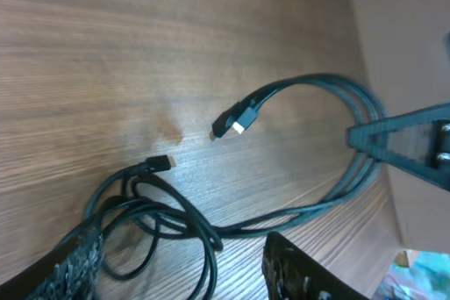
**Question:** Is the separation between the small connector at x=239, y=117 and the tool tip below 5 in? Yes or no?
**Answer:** No.

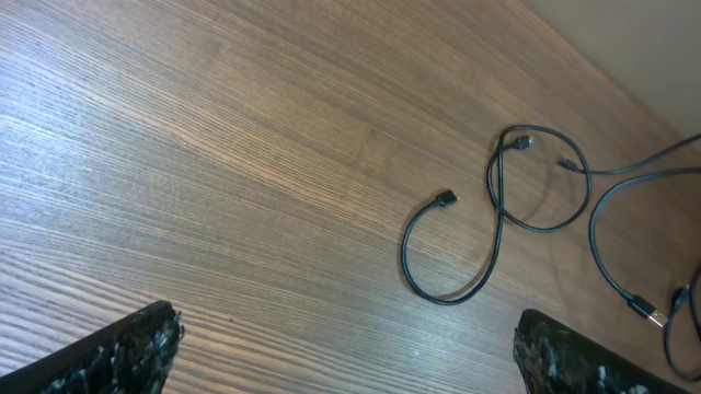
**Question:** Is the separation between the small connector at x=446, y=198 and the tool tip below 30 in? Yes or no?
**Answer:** Yes.

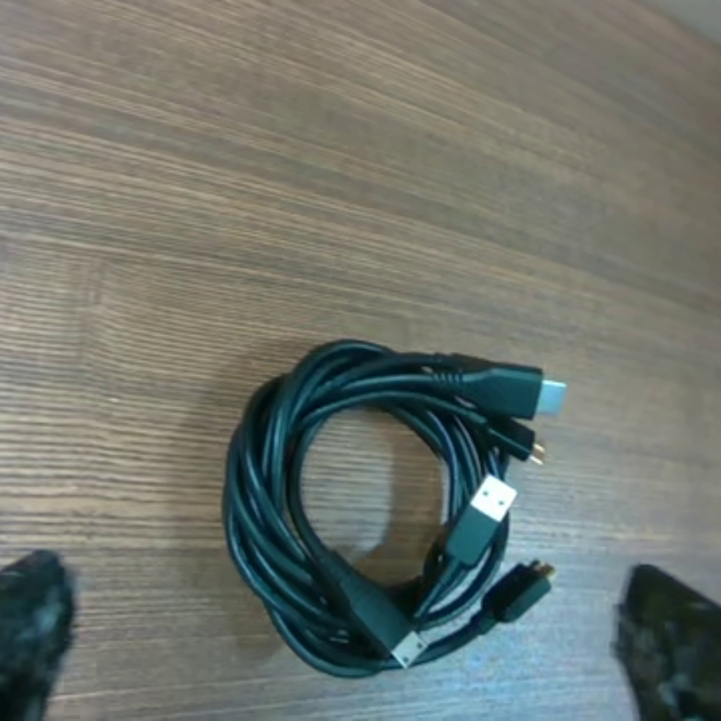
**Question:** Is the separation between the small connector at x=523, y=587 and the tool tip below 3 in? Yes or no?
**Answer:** No.

